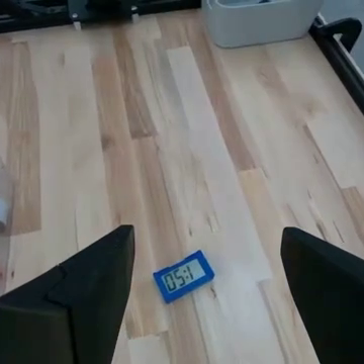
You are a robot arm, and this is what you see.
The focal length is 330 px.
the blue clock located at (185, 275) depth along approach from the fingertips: 21.2cm.
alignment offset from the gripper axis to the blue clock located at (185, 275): Left 0.3cm and down 16.8cm.
